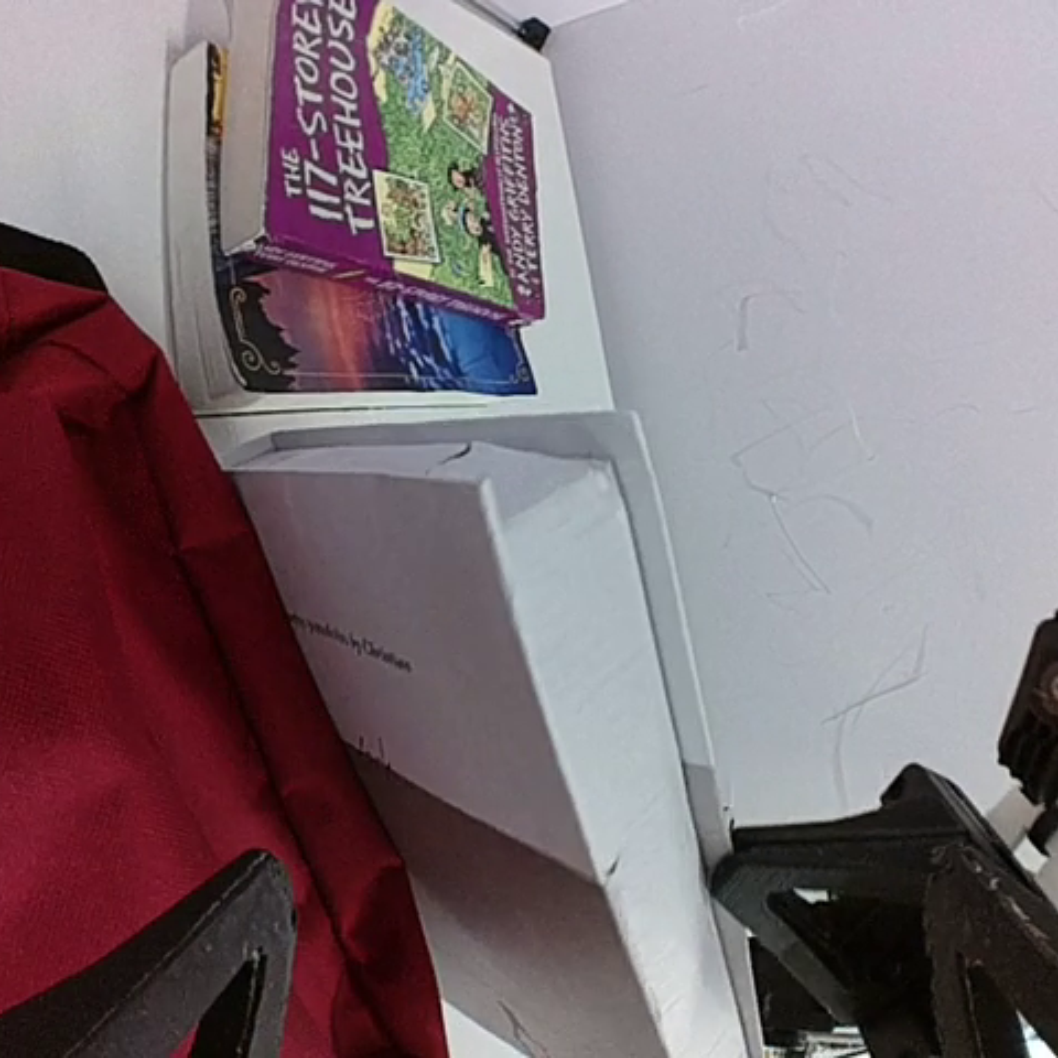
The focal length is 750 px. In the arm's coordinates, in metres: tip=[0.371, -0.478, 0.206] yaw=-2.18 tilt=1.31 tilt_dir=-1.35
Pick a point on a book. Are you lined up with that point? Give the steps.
Book: pixel (375, 155)
Going straight down, the gripper lands at: (181, 828)
Offset right in the picture ≈ 0.054 m
Offset up in the picture ≈ 0.248 m
Picture right, in the arm's axes = (cos(yaw), sin(yaw)) = (cos(-2.18), sin(-2.18)) = (-0.572, -0.820)
Picture up, in the arm's axes = (-sin(yaw), cos(yaw)) = (0.820, -0.572)
Move = offset right * picture right + offset up * picture up = 0.054 * (-0.572, -0.820) + 0.248 * (0.820, -0.572) = (0.172, -0.186) m
New position = tip + move = (0.371, -0.478) + (0.172, -0.186) = (0.543, -0.664) m
Length of the move = sqrt(0.172^2 + (-0.186)^2) = 0.253 m
Lined up (within 0.02 m)? 0.253 >= 0.02, so no
